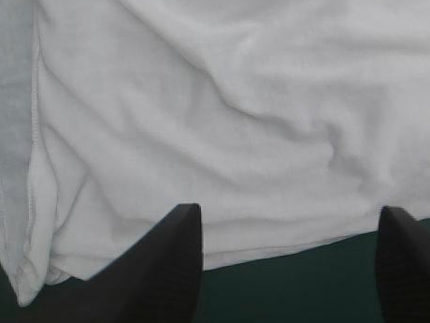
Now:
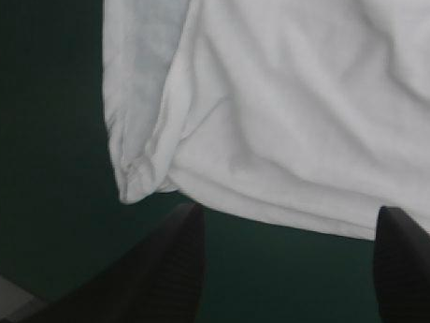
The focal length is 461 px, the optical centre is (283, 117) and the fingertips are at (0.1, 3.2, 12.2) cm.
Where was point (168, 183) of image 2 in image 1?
[59, 273]
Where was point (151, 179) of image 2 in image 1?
[36, 275]
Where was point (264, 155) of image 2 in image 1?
[132, 217]
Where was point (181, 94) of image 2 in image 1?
[45, 185]
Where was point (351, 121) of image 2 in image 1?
[206, 157]
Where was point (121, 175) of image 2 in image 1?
[14, 280]
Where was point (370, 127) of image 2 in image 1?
[224, 157]
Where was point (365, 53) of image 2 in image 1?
[198, 92]
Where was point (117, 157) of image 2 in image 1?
[6, 264]
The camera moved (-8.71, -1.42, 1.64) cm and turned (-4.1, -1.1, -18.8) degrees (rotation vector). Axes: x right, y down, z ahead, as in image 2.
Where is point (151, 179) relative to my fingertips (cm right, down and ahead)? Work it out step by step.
Match in image 1: (36, 275)
Lens distortion: small
Corrected for the turn = (36, 275) rotated by (4.1, 1.1, 18.8) degrees = (19, 155)
Parallax in x = 19 - 151 = -132 px
Pixels from centre = 19 - 283 = -264 px
Depth = (focal length * move right - pixels from centre * move ahead) / parallax = (461 * (-8.71) - (-264) * 1.64) / (-132) = (-4015.31 - (-432.96)) / (-132) = -3582.35 / (-132) = 27.1 cm
Right of the camera = (x - centre x) * depth / focal length = (151 - 283) * 27.1 / 461 = -7.8 cm
Down from the camera = (y - centre y) * depth / focal length = (179 - 117) * 27.1 / 461 = 3.6 cm
From the fingertips = (right, down, depth) - fingertips = (-7.8, 3.6, 27.1) - (0.1, 3.2, 12.2) = (-7.9, 0.4, 14.9) cm
Is that point where the fingertips would close? no
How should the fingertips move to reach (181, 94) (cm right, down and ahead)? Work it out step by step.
Match in image 1: (45, 185)
Lens distortion: small
Corrected for the turn = (45, 185) rotated by (4.1, 1.1, 18.8) degrees = (53, 74)
Parallax in x = 53 - 181 = -128 px
Pixels from centre = 53 - 283 = -230 px
Depth = (focal length * move right - pixels from centre * move ahead) / parallax = (461 * (-8.71) - (-230) * 1.64) / (-128) = (-4015.31 - (-377.2)) / (-128) = -3638.11 / (-128) = 28.4 cm
Right of the camera = (x - centre x) * depth / focal length = (181 - 283) * 28.4 / 461 = -6.3 cm
Down from the camera = (y - centre y) * depth / focal length = (94 - 117) * 28.4 / 461 = -1.4 cm
From the fingertips = (right, down, depth) - fingertips = (-6.3, -1.4, 28.4) - (0.1, 3.2, 12.2) = (-6.4, -4.6, 16.2) cm
Is that point where the fingertips would close? no
